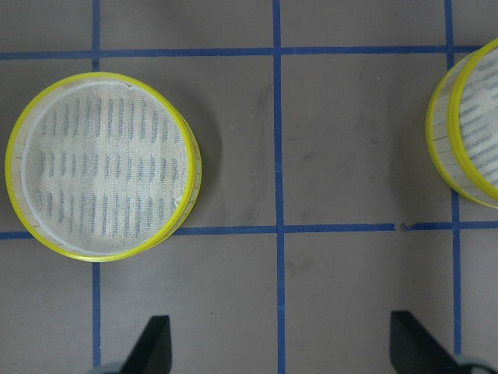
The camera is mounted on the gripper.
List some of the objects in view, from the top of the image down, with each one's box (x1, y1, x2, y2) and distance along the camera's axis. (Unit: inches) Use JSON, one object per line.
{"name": "round yellow-rimmed container", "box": [426, 40, 498, 208], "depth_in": 18.2}
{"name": "round yellow-rimmed container", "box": [5, 72, 202, 262], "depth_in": 17.5}

